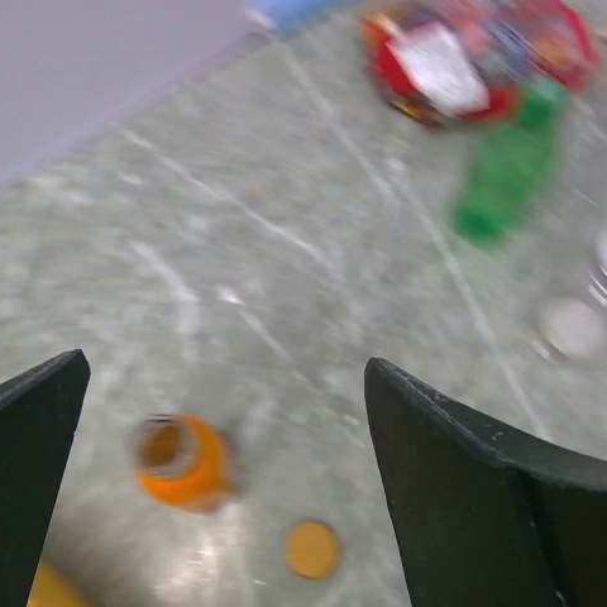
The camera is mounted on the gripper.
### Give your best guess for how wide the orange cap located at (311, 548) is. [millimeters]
roughly 40 millimetres

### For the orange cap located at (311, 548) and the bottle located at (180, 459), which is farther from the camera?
the orange cap

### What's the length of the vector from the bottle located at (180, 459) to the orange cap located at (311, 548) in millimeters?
roughly 136 millimetres

